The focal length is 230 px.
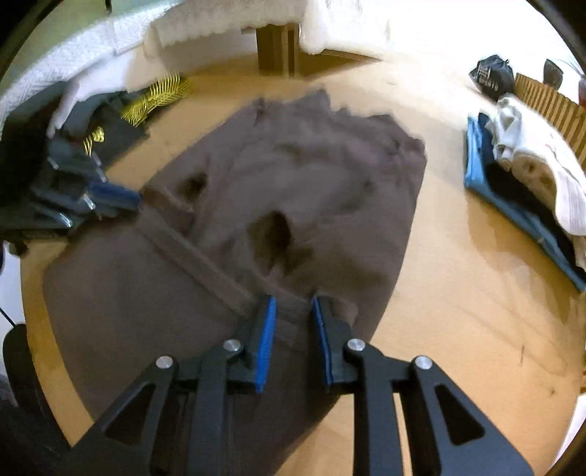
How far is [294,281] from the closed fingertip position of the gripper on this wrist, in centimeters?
1.6

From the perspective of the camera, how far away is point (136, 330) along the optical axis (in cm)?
11.3

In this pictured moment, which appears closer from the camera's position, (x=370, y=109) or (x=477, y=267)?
(x=477, y=267)

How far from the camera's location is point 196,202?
6.39 inches

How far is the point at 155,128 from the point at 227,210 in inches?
11.24

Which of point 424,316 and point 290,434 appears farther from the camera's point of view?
point 424,316

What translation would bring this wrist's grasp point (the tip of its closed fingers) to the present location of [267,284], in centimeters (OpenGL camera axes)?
(-1.6, 1.3, -0.2)

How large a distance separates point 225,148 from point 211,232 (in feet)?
0.324

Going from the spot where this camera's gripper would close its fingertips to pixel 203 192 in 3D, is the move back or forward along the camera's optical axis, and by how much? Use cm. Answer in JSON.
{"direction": "forward", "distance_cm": 3.7}

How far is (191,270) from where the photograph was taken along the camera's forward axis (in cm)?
13.5

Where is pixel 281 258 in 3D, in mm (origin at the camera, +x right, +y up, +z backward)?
(-7, -8, -144)

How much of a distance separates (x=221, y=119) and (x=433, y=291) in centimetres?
33.3

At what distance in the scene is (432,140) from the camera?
251 millimetres

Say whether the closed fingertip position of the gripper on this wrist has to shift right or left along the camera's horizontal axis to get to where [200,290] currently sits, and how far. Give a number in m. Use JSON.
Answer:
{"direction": "left", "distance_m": 0.058}

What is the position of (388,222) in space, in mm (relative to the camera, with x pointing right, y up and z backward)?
(67, 16, -148)

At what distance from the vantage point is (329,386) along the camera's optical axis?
66mm

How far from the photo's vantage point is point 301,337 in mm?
114

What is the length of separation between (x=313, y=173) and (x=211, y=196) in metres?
0.087

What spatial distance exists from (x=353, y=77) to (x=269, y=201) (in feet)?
1.426

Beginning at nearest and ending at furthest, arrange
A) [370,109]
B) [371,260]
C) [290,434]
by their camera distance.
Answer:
[290,434]
[371,260]
[370,109]

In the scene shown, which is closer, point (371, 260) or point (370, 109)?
point (371, 260)

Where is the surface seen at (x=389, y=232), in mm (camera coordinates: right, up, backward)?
(66, 9, -144)

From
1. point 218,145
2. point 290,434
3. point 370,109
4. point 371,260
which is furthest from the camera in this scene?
point 370,109

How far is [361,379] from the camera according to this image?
0.206 ft

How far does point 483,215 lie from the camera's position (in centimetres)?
18.1

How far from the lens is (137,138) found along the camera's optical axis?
281mm

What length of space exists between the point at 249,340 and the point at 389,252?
101 mm
